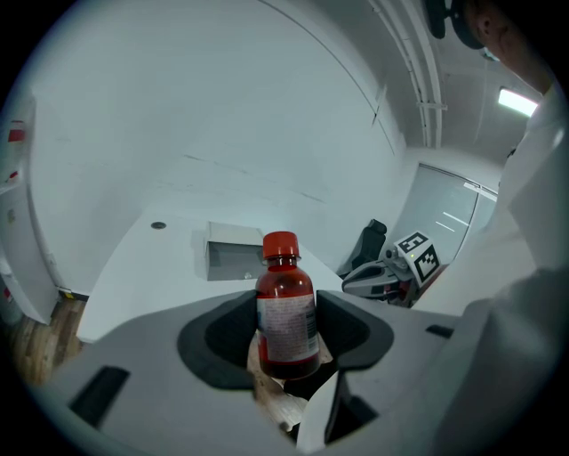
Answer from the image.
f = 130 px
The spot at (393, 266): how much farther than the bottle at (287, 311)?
14.1 centimeters

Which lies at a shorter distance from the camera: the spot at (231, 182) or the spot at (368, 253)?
the spot at (231, 182)

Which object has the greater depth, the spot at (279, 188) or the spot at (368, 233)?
the spot at (368, 233)

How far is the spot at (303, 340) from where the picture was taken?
7.5 centimeters

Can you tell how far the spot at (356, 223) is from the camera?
160.9 centimeters

